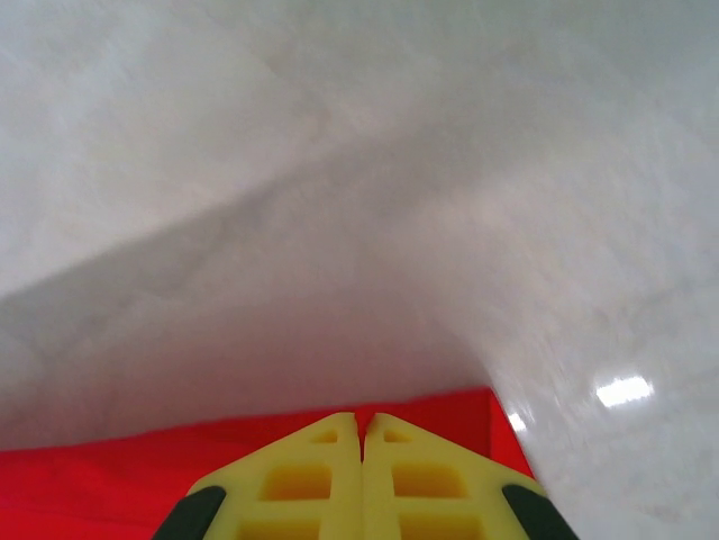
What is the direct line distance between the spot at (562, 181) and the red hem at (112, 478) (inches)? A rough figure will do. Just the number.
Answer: 8
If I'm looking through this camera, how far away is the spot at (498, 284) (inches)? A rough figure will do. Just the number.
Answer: 6
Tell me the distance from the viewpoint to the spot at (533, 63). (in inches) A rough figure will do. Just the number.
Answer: 5
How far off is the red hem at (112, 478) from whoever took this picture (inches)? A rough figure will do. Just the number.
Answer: 7
